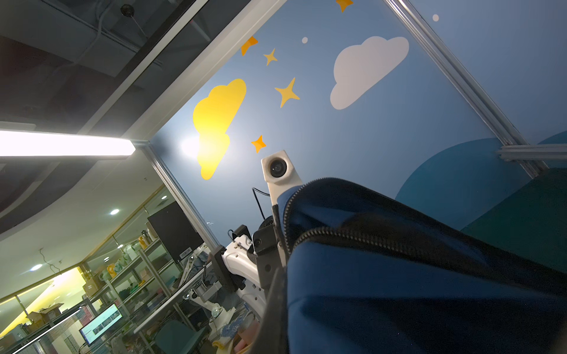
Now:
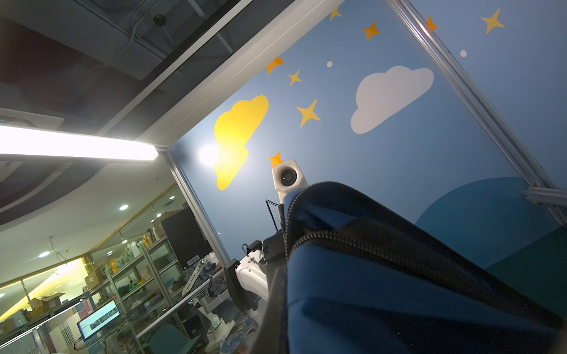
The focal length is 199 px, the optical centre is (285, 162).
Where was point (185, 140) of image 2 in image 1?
[164, 133]
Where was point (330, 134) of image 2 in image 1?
[310, 113]
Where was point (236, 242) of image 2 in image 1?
[223, 230]
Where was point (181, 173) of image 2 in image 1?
[163, 166]
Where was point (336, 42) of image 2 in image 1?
[310, 17]
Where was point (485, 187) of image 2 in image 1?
[462, 151]
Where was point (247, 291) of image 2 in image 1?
[235, 275]
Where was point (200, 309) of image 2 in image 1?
[197, 299]
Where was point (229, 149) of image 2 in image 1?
[210, 137]
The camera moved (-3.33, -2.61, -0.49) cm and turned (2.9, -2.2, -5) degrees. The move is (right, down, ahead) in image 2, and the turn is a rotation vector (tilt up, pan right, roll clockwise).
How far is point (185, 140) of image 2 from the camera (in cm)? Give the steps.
Same point in image 1: (164, 133)
Lens distortion: small
With the camera's turn undone = (164, 133) rotated by (-2.9, 2.2, 5) degrees = (177, 134)
Shift in x = 177 − 185 = -8 px, too small to triangulate
Depth ≈ 86.7 cm
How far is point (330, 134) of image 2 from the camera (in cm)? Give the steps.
Same point in image 1: (310, 113)
Lens distortion: small
With the camera's turn undone = (310, 113) rotated by (-2.9, 2.2, 5) degrees = (321, 126)
Shift in x = 321 − 330 = -9 px, too small to triangulate
Depth ≈ 74.7 cm
